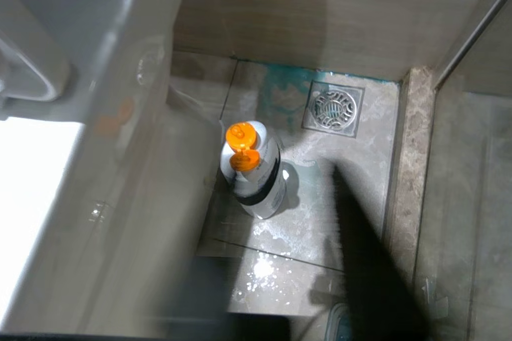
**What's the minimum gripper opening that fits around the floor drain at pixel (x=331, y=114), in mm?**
About 94 mm, judging by the image.

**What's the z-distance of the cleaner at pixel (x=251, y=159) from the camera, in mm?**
About 323 mm.

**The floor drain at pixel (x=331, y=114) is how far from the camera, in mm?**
Roughly 602 mm from the viewpoint.

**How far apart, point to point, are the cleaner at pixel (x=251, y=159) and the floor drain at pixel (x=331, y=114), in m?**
0.331 m or so.

